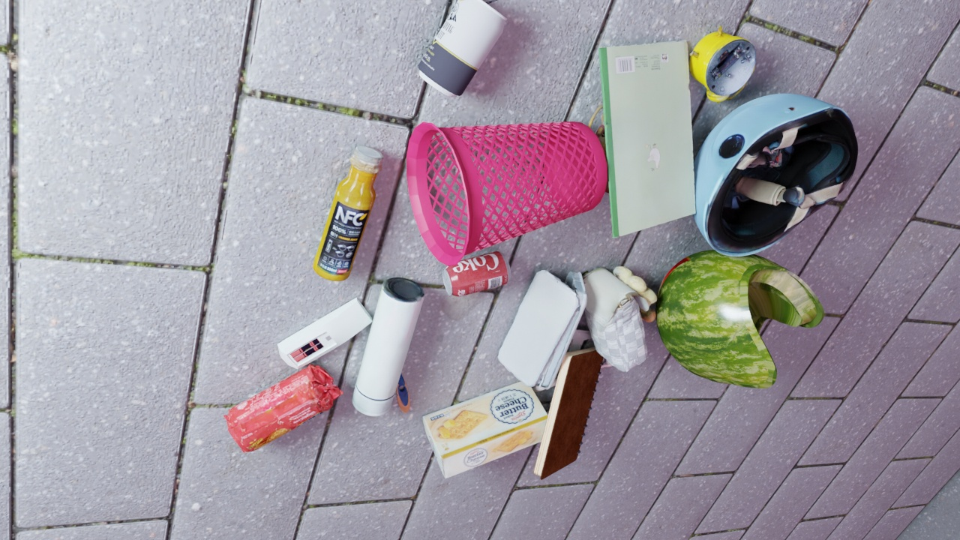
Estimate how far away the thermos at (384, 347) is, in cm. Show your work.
Opposite edges: (406, 278), (365, 415)
True size across the line of sight ≈ 22.2 cm
Apparent size = √((406 − 365)² + (415 − 278)²) = 143 px
Focal length ≈ 690 px
Distance from the camera = focal length × true size ÷ apparent size = 690 × 22.2 ÷ 143 = 107.1 cm
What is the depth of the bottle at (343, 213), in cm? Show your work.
Opposite edges: (370, 147), (328, 280)
True size across the line of sight ≈ 18.6 cm
Apparent size = √((370 − 328)² + (280 − 147)²) = 139 px
Distance from the camera = focal length × true size ÷ apparent size = 690 × 18.6 ÷ 139 = 92.3 cm
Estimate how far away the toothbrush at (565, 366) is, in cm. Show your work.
Opposite edges: (534, 389), (608, 361)
True size across the line of sight ≈ 14.9 cm
Apparent size = √((608 − 534)² + (389 − 361)²) = 79 px
Distance from the camera = focal length × true size ÷ apparent size = 690 × 14.9 ÷ 79 = 130.1 cm
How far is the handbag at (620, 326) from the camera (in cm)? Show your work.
Opposite edges: (616, 276), (618, 369)
True size across the line of sight ≈ 16.1 cm
Apparent size = √((618 − 616)² + (369 − 276)²) = 93 px
Distance from the camera = focal length × true size ÷ apparent size = 690 × 16.1 ÷ 93 = 119.5 cm
